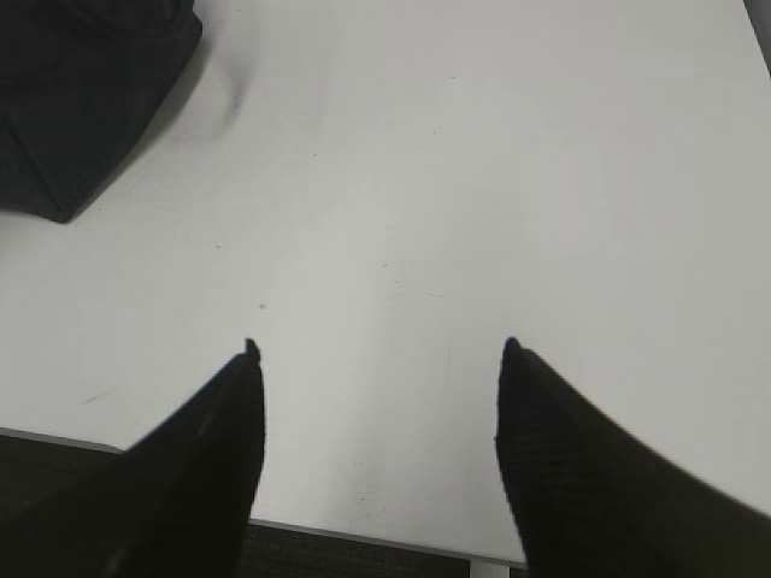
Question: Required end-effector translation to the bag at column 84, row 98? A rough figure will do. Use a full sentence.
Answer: Seen from the gripper's frame, the fingertips reach the bag at column 84, row 98 by moving 19cm to the left, 1cm up and 31cm forward.

